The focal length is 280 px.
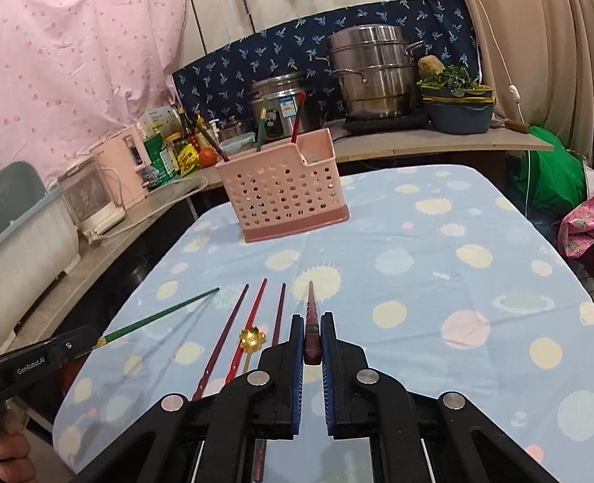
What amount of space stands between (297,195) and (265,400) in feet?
1.273

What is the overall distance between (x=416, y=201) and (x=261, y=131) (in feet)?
0.952

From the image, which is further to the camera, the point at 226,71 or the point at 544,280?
the point at 226,71

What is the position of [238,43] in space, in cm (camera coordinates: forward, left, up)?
(103.7, 28.5, 92.6)

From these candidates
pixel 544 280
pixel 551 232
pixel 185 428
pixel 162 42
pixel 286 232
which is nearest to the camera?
pixel 185 428

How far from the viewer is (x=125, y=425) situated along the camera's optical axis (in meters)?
0.212

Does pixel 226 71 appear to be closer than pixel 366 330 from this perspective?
No

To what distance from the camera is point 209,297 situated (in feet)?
1.239

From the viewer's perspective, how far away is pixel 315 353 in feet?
0.332

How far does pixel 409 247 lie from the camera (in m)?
0.339

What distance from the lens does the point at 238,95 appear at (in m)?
1.211

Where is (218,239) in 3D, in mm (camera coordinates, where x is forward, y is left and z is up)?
(536, 156, 4)

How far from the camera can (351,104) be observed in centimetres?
83.3

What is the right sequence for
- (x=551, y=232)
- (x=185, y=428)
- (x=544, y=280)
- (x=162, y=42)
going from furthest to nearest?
(x=162, y=42) → (x=551, y=232) → (x=544, y=280) → (x=185, y=428)

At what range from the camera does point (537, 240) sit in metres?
0.271

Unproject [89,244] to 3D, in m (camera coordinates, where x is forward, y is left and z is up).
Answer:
(0.533, 0.501, 0.001)

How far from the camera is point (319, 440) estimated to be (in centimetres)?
17.4

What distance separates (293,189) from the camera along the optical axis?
43.1 cm

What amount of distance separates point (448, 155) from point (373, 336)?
1.982 ft

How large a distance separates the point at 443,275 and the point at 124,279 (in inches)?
29.63

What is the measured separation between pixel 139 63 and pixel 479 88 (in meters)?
1.341

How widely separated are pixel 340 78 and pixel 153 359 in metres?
0.900
